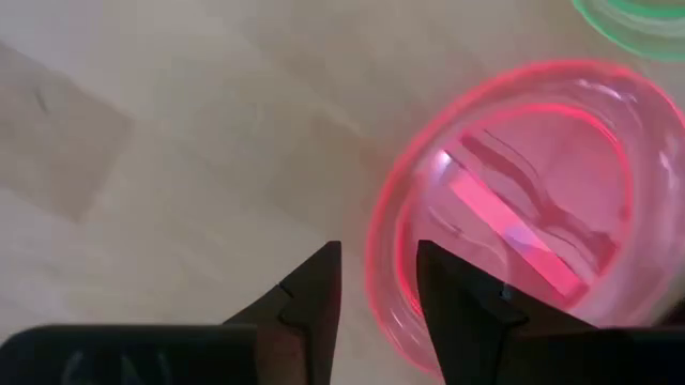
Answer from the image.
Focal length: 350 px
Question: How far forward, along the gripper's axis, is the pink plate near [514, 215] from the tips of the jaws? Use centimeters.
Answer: about 4.3 centimeters

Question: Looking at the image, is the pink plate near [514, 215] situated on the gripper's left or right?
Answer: right

